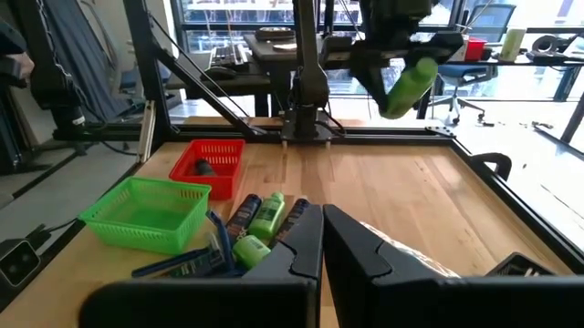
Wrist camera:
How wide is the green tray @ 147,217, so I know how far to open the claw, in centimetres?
15.8 centimetres.
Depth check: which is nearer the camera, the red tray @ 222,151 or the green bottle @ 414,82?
The green bottle.
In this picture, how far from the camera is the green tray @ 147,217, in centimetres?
48.8 centimetres.
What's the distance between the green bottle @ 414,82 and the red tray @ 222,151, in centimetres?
41.8 centimetres.
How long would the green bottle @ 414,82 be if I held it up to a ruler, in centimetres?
9.0 centimetres.
